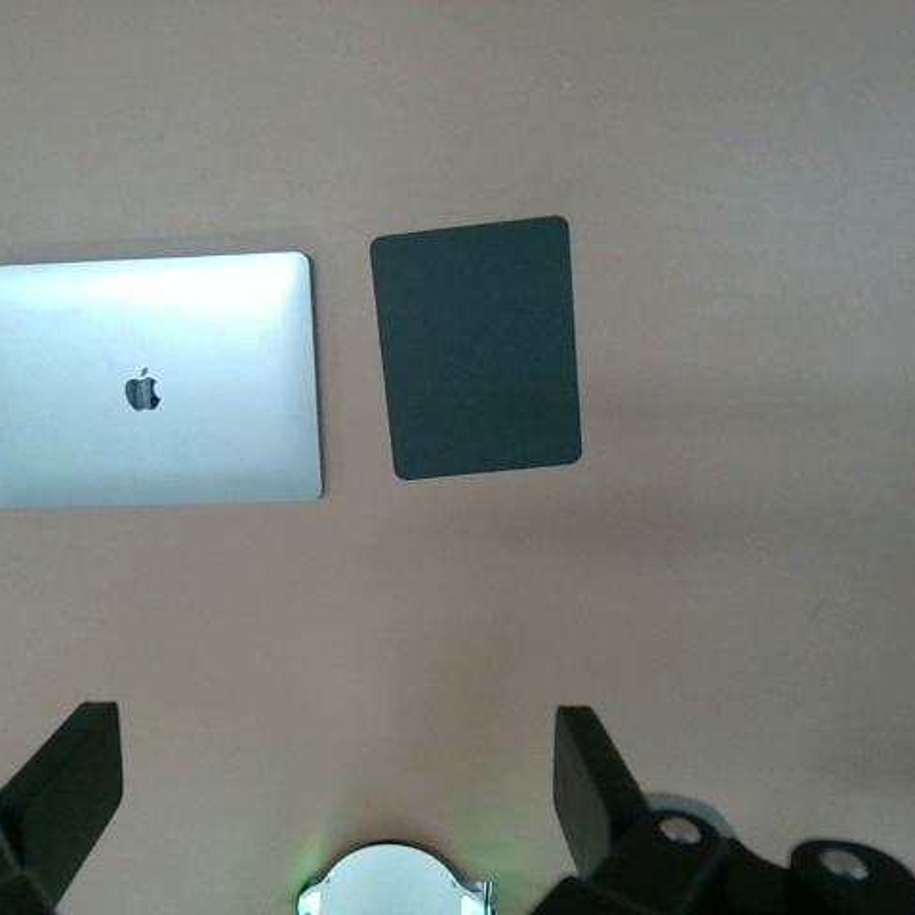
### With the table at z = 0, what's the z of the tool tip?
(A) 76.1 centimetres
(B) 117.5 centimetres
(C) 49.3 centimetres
(C)

